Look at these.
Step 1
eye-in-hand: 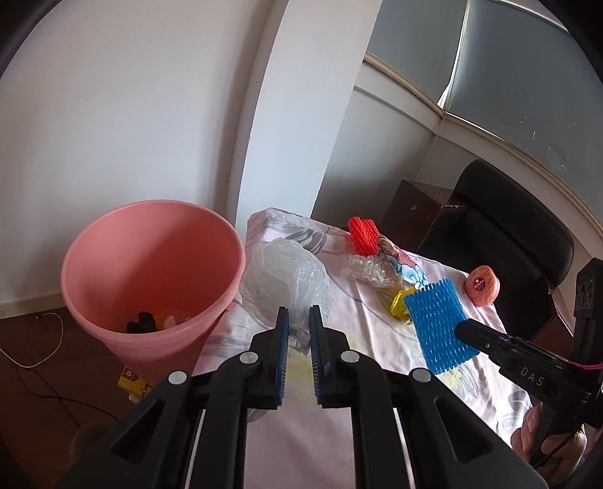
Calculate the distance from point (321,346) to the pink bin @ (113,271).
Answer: Close to 33.5 cm.
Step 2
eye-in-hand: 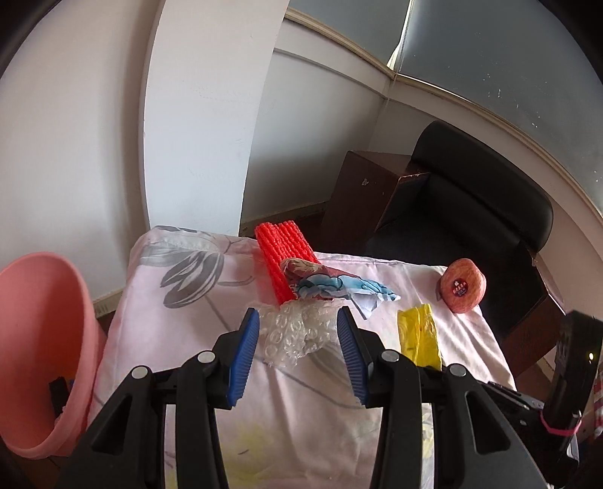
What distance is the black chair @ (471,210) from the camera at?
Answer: It's about 78.9 cm away.
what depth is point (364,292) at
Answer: Somewhere near 18.3 cm.
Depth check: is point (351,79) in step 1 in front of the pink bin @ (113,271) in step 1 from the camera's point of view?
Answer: No
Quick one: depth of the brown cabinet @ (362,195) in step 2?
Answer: Looks like 65.1 cm.
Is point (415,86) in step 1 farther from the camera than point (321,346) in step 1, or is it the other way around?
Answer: It would be point (415,86) in step 1.
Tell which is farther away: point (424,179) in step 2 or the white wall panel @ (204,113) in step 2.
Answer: Point (424,179) in step 2 lies farther out.
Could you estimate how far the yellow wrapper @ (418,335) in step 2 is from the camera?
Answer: Depth: 18.1 cm.
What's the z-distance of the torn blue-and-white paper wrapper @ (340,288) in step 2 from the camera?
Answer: About 17.7 cm.
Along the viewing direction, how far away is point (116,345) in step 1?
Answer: Roughly 14.2 cm.
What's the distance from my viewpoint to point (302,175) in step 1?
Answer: Somewhere near 66.1 cm.
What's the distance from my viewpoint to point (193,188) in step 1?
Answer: About 61.6 cm.
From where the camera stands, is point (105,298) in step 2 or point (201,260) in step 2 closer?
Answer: Point (201,260) in step 2 is nearer the lens.
